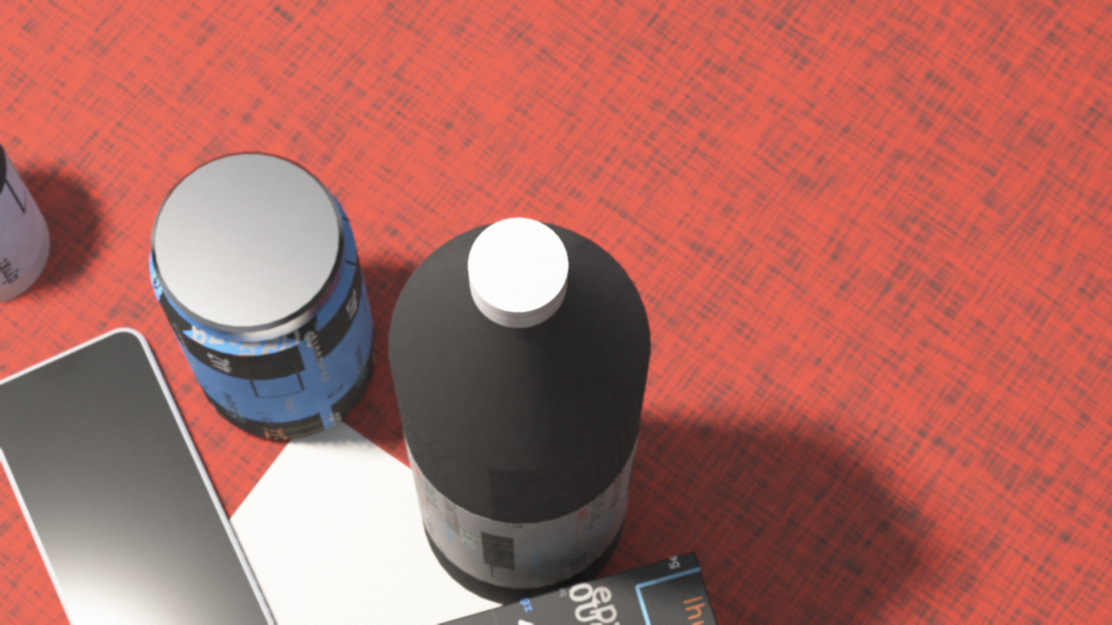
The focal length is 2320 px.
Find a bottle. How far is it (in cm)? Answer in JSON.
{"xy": [520, 404], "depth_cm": 74.0}
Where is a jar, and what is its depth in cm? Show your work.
Position in the image: (265, 293)
Edge pixels: (176, 338), (357, 251)
Size in pixels = sqrt((357 - 176)^2 + (338 - 251)^2) = 201 px
True size ≈ 7.7 cm
Depth = focal length * true size / size in pixels = 2320 * 7.7 / 201 = 88.9 cm
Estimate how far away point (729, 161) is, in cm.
104.9
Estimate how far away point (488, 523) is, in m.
0.84
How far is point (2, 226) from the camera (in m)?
0.96
